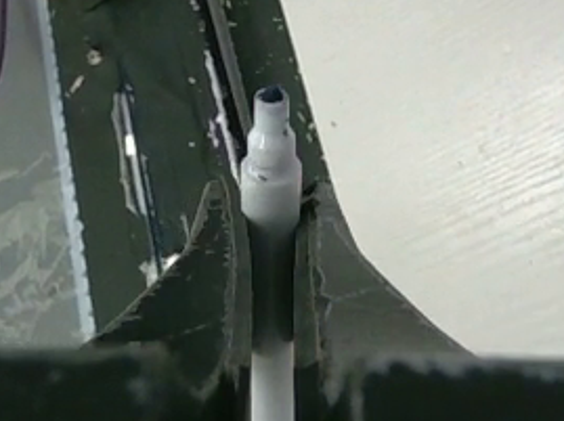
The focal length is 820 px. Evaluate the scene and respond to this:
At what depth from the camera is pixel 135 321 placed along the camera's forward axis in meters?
0.09

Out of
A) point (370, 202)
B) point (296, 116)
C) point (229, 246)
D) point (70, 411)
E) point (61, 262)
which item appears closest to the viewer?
point (70, 411)

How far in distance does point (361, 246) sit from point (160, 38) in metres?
0.17

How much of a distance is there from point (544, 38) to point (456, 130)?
0.05m

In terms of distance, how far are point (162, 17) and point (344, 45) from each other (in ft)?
0.40

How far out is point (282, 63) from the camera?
0.40 meters

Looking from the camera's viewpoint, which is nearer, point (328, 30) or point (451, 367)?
point (451, 367)

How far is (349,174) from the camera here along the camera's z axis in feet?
1.14

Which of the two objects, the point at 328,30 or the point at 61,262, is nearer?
the point at 328,30

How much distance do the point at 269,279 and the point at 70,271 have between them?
14.79 inches

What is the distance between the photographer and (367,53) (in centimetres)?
34.7

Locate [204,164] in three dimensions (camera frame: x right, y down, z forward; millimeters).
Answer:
(-38, -23, 401)

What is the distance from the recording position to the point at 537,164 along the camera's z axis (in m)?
0.29

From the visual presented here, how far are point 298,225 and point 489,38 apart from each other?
21.7cm

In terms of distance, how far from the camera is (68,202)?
1.525 ft

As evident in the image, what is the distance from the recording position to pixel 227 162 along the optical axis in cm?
39.2

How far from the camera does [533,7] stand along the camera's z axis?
299mm

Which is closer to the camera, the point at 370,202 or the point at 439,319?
the point at 439,319

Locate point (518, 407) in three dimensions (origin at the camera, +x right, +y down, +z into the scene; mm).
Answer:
(10, 8, 34)

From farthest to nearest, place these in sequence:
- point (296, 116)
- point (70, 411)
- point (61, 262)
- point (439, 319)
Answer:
point (61, 262), point (296, 116), point (439, 319), point (70, 411)

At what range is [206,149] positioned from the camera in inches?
15.83

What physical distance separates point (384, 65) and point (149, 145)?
0.469 feet

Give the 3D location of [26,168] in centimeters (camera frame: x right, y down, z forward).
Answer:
(-15.4, -2.6, 49.5)
